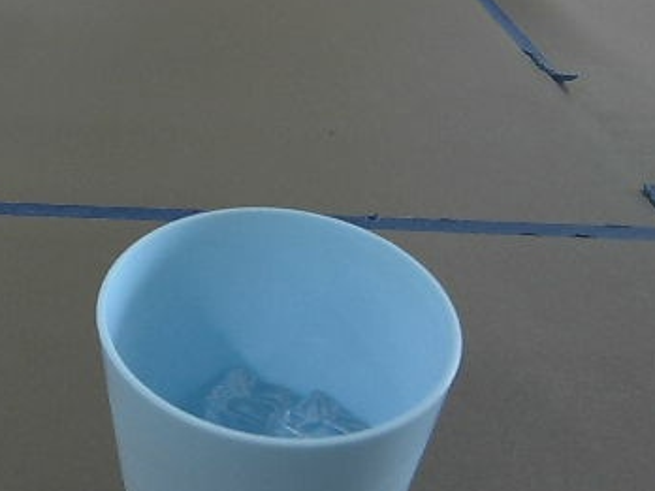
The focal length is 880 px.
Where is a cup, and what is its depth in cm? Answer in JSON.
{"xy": [302, 301], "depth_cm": 22.0}
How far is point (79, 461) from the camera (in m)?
0.254
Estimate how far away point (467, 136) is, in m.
0.448
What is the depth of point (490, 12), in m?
0.616
